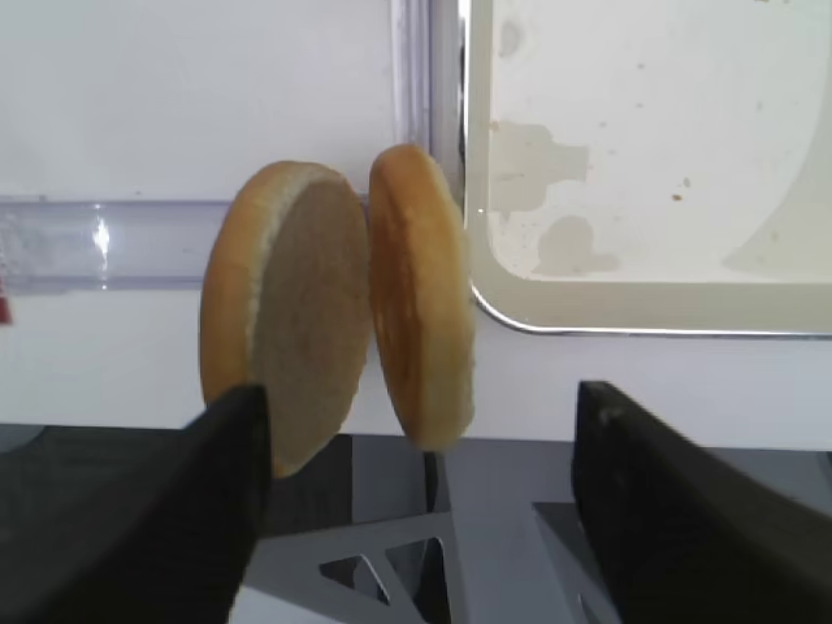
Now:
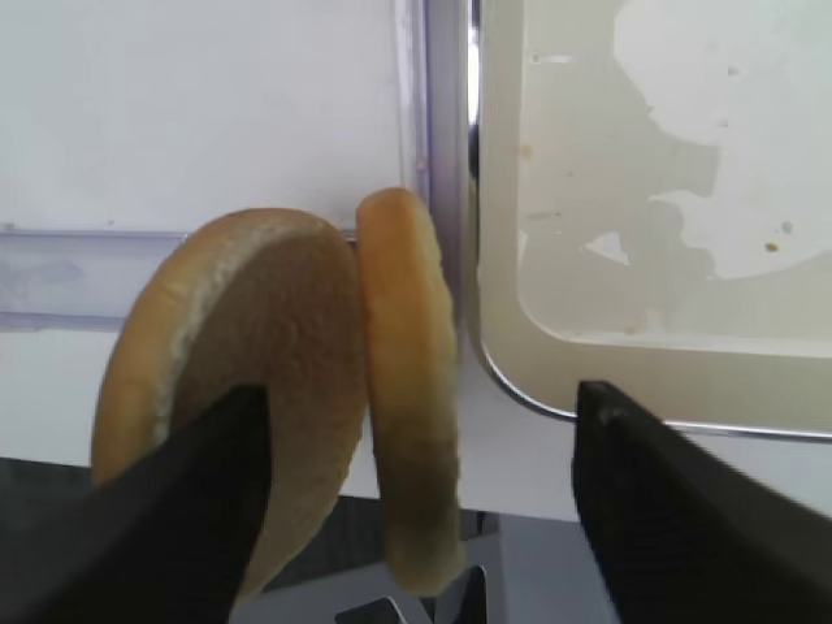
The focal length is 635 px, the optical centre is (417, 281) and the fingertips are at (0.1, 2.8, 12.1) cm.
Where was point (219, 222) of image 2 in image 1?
[275, 164]
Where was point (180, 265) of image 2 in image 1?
[258, 188]
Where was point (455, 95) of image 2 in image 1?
[437, 86]
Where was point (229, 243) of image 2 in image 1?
[289, 176]
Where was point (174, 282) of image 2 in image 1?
[255, 199]
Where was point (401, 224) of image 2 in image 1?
[420, 163]
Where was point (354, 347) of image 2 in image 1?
[360, 287]
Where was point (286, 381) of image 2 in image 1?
[318, 301]
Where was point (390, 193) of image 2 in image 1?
[404, 146]
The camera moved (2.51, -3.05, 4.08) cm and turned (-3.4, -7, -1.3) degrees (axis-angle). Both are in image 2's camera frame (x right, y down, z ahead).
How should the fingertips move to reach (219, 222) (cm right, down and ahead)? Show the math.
Match in image 1: (275, 164)
Lens distortion: small
With the camera's turn undone = (275, 164) rotated by (3.4, 7, 1.3) degrees = (356, 125)
Disparity in x = 356 − 219 = 137 px
Pixels from centre = 356 − 417 = -61 px
Depth = (focal length × move right − pixels from centre × move ahead) ÷ disparity = (635 × 2.51 − (-61) × 4.08) ÷ 137 = (1593.85 − (-248.88)) ÷ 137 = 1842.73 ÷ 137 = 13.5 cm
Right of the camera = (x − centre x) × depth ÷ focal length = (219 − 417) × 13.5 ÷ 635 = -4.2 cm
Down from the camera = (y − centre y) × depth ÷ focal length = (222 − 281) × 13.5 ÷ 635 = -1.3 cm
Offset = (right, down, depth) − fingertips = (-4.2, -1.3, 13.5) − (0.1, 2.8, 12.1) = (-4.3, -4.1, 1.4) cm
Between the fingers? no
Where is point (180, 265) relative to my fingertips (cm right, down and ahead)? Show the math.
Match in image 1: (258, 188)
Lens distortion: small
With the camera's turn undone = (258, 188) rotated by (3.4, 7, 1.3) degrees = (340, 149)
Disparity in x = 340 − 180 = 160 px
Pixels from centre = 340 − 417 = -77 px
Depth = (focal length × move right − pixels from centre × move ahead) ÷ disparity = (635 × 2.51 − (-77) × 4.08) ÷ 160 = (1593.85 − (-314.16)) ÷ 160 = 1908.01 ÷ 160 = 11.9 cm
Right of the camera = (x − centre x) × depth ÷ focal length = (180 − 417) × 11.9 ÷ 635 = -4.4 cm
Down from the camera = (y − centre y) × depth ÷ focal length = (265 − 281) × 11.9 ÷ 635 = -0.3 cm
Offset = (right, down, depth) − fingertips = (-4.4, -0.3, 11.9) − (0.1, 2.8, 12.1) = (-4.5, -3.1, -0.2) cm
Between the fingers? no
